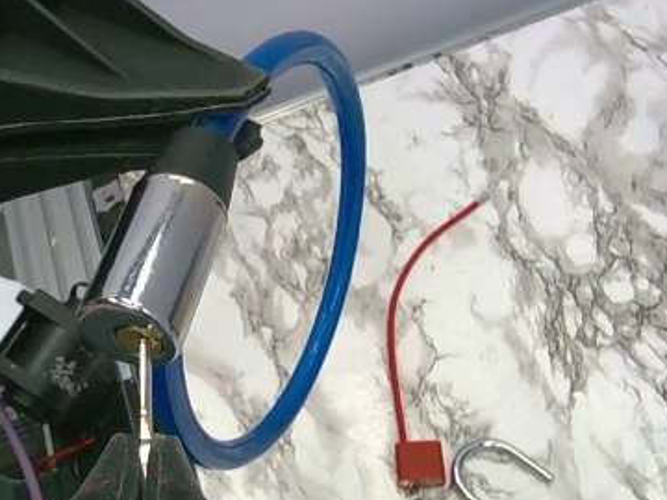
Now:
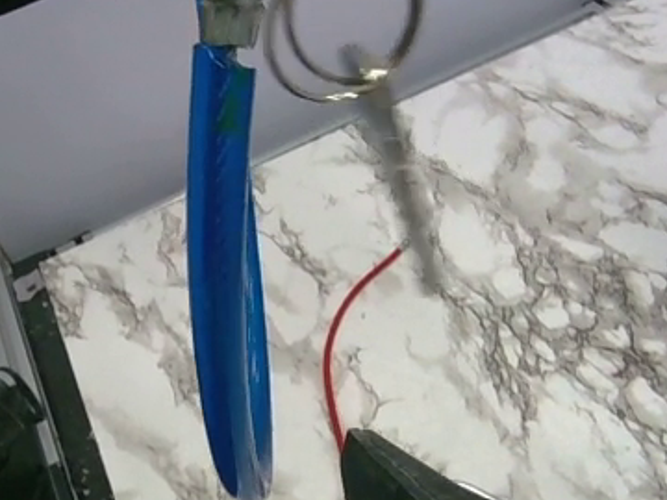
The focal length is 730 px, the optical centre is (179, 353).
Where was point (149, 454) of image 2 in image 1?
[216, 381]
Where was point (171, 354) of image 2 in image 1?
[243, 285]
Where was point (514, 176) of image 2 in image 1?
[605, 134]
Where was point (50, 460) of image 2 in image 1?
[124, 375]
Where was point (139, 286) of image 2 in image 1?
hidden
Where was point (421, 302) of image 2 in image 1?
[491, 260]
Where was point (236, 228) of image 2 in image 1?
moved
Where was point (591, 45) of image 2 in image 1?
out of view
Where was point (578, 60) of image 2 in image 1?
out of view
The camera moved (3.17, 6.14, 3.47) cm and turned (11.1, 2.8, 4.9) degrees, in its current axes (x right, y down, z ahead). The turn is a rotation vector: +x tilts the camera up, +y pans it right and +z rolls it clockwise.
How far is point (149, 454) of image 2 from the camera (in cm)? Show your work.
In image 1: (216, 381)
Lens distortion: small
Corrected for the turn = (216, 381) rotated by (-11.1, -2.8, -4.9) degrees = (189, 523)
Disparity in y = 523 - 454 = 69 px
Pixels from centre = 523 - 353 = 170 px
Depth = (focal length * move down - pixels from centre * move ahead) / disparity = (730 * 6.14 - 170 * 3.47) / 69 = (4482.2 - 589.9) / 69 = 3892.3 / 69 = 56.4 cm
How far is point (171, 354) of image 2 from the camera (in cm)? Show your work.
In image 1: (243, 285)
Lens distortion: small
Corrected for the turn = (243, 285) rotated by (-11.1, -2.8, -4.9) degrees = (207, 423)
Disparity in y = 423 - 354 = 69 px
Pixels from centre = 423 - 353 = 70 px
Depth = (focal length * move down - pixels from centre * move ahead) / disparity = (730 * 6.14 - 70 * 3.47) / 69 = (4482.2 - 242.9) / 69 = 4239.3 / 69 = 61.4 cm
